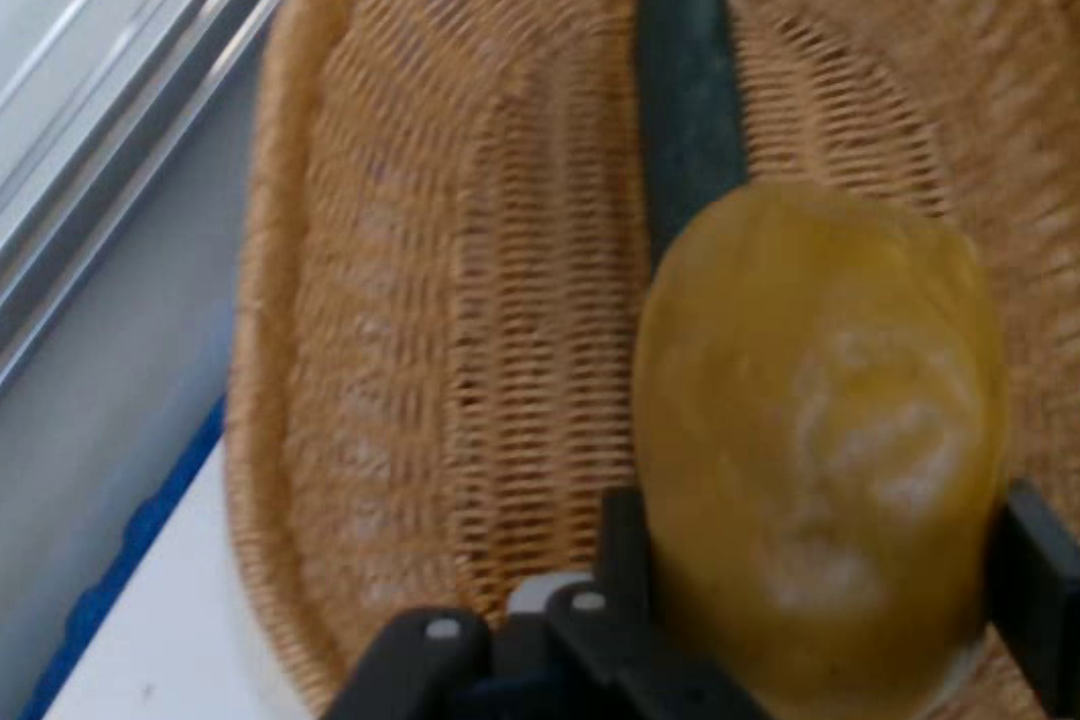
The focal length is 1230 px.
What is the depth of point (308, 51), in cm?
41.2
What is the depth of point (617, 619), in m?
0.129
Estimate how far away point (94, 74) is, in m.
0.462
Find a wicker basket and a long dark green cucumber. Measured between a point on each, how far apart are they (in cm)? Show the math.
Wicker basket: at (401, 350), depth ≈ 40.2 cm
Long dark green cucumber: at (688, 68), depth ≈ 38.7 cm
Offset in the image plane ≈ 12.9 cm
Depth offset = 40.2 − 38.7 = 1.5 cm
Straight-line distance = √(offset in the image plane² + depth offset²) = √(12.9² + 1.5²) = 13.0 cm
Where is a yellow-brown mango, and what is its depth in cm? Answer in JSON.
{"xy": [824, 474], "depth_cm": 14.8}
